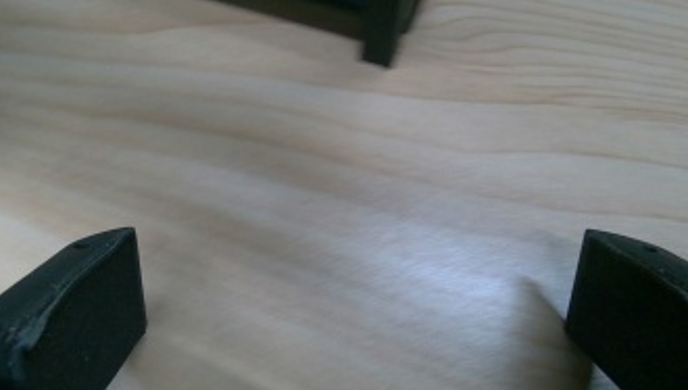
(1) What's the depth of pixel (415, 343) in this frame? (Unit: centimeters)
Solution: ~12.8 centimeters.
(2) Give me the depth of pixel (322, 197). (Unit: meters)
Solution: ~0.148 meters.
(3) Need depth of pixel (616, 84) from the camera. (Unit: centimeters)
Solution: ~16.9 centimeters.
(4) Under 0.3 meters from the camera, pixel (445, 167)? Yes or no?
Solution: Yes.
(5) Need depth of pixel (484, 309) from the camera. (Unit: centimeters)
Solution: ~13.3 centimeters.
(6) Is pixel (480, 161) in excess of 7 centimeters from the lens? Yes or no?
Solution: Yes.
